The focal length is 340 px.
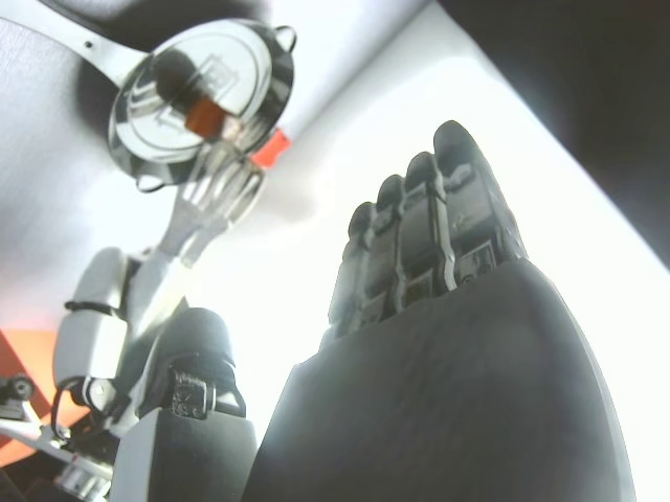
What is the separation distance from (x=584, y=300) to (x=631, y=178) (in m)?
0.16

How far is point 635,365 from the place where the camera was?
16.90 inches

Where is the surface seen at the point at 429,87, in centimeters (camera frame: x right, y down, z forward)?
(9.0, -22.7, 43.5)

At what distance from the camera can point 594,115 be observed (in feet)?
1.39

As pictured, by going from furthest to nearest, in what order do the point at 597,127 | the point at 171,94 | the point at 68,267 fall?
the point at 597,127 → the point at 68,267 → the point at 171,94

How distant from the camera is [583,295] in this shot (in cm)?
44.2

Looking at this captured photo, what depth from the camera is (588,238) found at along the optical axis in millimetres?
434

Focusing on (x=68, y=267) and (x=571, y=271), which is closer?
(x=68, y=267)

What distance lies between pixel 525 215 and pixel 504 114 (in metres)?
0.13

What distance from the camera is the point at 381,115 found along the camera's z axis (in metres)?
0.45

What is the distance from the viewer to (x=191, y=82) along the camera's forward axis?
0.24m

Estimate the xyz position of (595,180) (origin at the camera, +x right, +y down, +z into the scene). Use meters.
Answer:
(0.296, -0.109, 0.429)

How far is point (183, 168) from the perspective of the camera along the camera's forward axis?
30.1cm

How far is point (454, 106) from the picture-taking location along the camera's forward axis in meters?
0.43

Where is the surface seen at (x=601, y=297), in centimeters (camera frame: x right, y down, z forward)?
(31.0, 3.9, 43.7)

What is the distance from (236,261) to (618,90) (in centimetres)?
54.3

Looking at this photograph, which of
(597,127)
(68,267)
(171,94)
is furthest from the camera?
(597,127)

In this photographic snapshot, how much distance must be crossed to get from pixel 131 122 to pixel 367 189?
0.927 ft

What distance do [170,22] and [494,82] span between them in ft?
1.21

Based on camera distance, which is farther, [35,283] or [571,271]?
[571,271]

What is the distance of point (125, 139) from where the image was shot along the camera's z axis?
241 mm

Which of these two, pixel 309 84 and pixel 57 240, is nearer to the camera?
pixel 57 240

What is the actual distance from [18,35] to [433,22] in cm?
41.7
